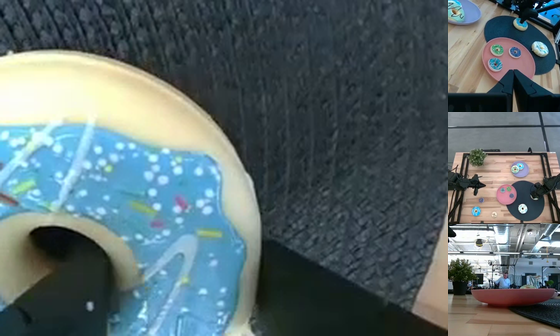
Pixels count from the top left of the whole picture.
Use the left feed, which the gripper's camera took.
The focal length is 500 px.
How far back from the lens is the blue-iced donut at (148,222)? 8.9 centimeters
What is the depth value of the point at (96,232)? 8.8 centimeters
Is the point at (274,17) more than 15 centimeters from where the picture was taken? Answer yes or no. no
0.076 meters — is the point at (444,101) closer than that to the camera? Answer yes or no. no
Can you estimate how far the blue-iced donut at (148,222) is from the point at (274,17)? 5.0 centimeters
